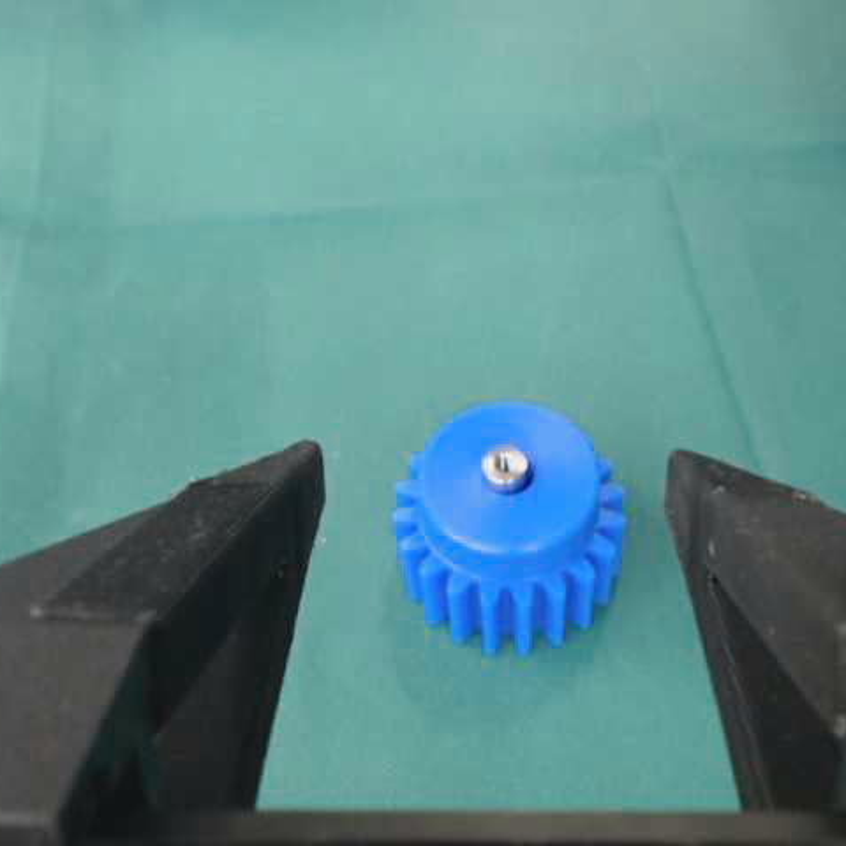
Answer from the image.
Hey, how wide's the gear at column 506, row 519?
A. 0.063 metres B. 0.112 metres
A.
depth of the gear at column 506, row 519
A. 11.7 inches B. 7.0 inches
A.
